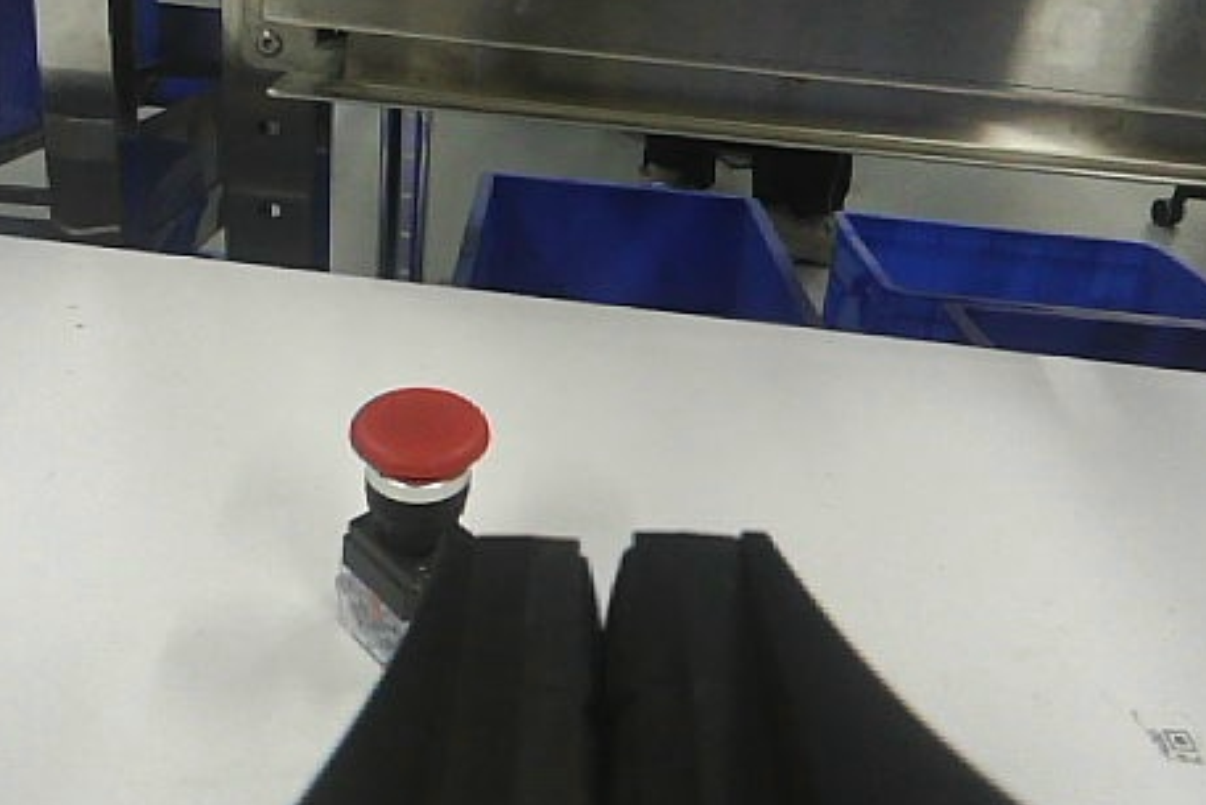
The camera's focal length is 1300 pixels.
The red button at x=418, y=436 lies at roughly 35.1 cm from the camera.
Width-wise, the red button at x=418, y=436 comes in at 3.7 cm.
